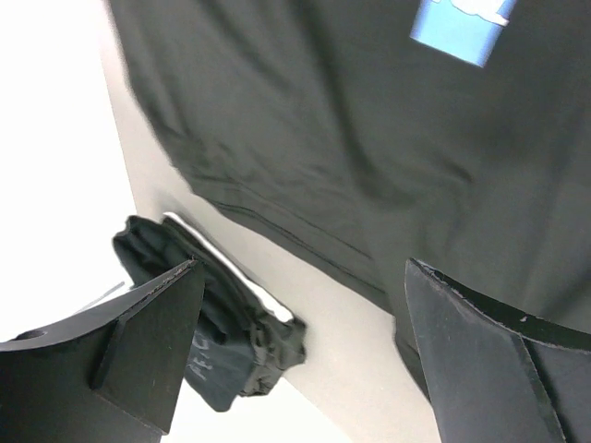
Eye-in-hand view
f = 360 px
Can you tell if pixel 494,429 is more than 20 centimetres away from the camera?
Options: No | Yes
No
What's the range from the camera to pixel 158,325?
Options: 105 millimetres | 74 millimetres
105 millimetres
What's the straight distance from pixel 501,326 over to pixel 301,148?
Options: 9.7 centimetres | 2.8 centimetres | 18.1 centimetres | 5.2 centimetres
18.1 centimetres
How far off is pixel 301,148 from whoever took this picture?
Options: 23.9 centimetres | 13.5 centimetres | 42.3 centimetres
23.9 centimetres
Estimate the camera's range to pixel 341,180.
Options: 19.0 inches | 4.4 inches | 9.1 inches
9.1 inches
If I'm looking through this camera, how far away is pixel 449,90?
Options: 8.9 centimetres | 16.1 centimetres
16.1 centimetres
